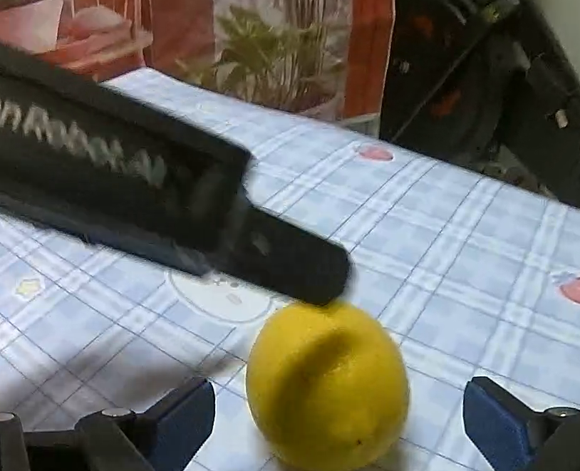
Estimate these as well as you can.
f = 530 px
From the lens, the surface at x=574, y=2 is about 1.02 m away.
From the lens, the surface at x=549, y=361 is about 0.21 m away.
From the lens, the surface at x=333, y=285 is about 0.14 m away.
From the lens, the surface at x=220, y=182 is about 0.10 m away.
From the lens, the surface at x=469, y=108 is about 1.06 m away.
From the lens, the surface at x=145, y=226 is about 0.09 m away.
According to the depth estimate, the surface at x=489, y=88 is 0.99 m from the camera.
